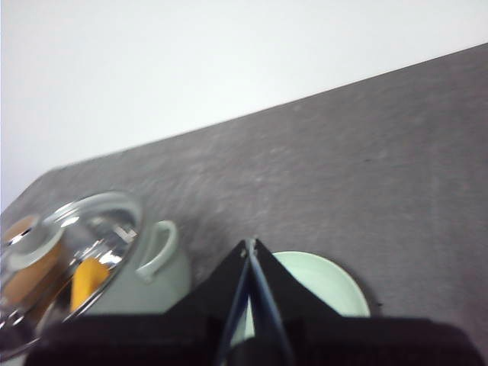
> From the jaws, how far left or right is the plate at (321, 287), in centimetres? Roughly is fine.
Right 8 centimetres.
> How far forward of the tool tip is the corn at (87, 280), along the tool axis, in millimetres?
253 millimetres.
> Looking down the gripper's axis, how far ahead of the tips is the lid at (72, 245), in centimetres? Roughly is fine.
31 centimetres.
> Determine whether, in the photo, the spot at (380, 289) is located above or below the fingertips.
Below.
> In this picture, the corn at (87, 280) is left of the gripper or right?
Left.
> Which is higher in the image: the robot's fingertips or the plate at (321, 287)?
The robot's fingertips.
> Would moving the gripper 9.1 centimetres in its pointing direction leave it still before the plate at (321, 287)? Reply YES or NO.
YES.
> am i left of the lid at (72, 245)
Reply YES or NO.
NO.
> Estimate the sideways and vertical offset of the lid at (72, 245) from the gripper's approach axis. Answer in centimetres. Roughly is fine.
Left 25 centimetres / down 19 centimetres.
